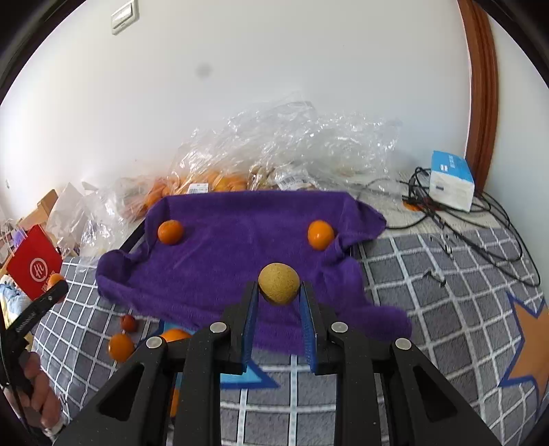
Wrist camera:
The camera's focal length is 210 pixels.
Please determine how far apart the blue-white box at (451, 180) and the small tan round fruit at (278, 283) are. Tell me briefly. Roughly 342 millimeters in a straight line.
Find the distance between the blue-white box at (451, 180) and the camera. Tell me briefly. Approximately 256 millimeters.
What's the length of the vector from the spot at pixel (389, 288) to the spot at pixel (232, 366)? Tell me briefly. Roughly 190 millimeters in a straight line.
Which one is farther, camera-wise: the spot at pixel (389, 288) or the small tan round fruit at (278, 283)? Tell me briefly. Farther: the spot at pixel (389, 288)
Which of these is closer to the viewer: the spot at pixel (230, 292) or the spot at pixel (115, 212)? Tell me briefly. Should be the spot at pixel (230, 292).
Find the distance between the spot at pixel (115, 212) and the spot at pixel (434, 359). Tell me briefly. Straight line: 540 millimeters.
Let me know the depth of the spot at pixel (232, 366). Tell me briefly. Looks like 64 millimeters.
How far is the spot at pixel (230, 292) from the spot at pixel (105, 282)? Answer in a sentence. They're about 181 millimeters apart.
